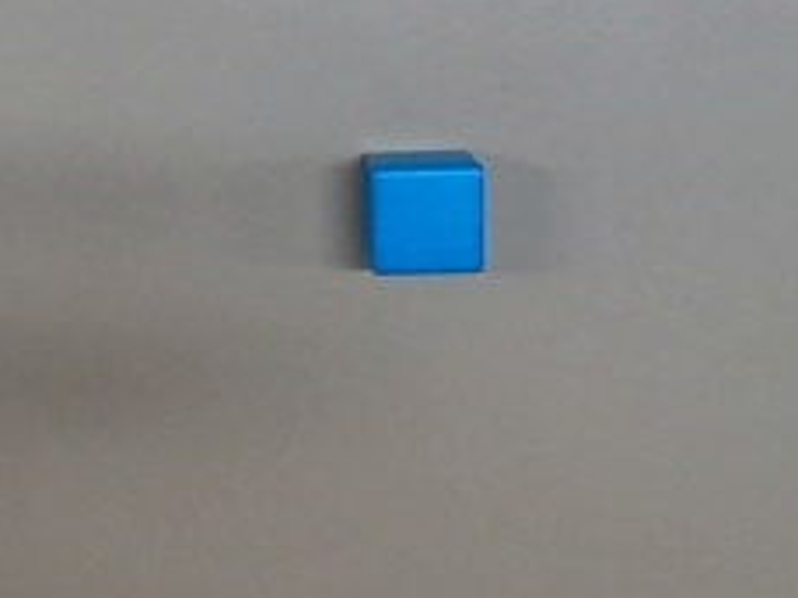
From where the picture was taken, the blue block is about 59.5 centimeters away.
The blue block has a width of 5.2 centimeters.
